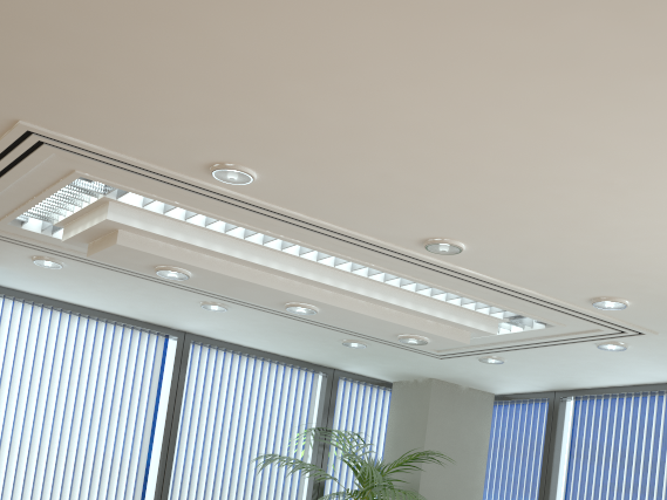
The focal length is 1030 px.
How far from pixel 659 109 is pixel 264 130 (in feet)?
5.20

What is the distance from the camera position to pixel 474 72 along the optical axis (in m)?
3.85

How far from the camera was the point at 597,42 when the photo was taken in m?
3.56

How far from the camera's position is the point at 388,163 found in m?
4.75

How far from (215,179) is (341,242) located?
1.00 metres

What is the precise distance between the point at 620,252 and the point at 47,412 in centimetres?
490

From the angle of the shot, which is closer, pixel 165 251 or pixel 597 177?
pixel 597 177

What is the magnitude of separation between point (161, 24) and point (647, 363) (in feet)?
17.8

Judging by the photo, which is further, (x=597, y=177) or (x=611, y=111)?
(x=597, y=177)

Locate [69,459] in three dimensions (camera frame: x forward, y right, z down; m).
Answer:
(8.34, -2.19, 1.72)

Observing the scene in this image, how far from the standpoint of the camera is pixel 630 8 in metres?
3.35

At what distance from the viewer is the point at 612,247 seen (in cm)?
549

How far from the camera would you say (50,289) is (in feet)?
26.6

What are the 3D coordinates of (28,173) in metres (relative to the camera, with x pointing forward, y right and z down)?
(5.47, -1.59, -0.40)

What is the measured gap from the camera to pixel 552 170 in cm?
461

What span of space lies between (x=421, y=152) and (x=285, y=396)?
5.44 m

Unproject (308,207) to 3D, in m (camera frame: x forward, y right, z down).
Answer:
(5.46, -0.13, -0.21)

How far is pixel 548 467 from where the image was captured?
937 centimetres

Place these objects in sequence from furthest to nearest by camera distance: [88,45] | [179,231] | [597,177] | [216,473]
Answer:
[216,473]
[179,231]
[597,177]
[88,45]

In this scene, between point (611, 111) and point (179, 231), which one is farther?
point (179, 231)

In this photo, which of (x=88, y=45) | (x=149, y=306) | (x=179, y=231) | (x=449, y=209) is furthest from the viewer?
(x=149, y=306)

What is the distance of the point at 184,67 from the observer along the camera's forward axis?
4.07 m

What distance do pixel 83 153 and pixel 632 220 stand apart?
2.62m
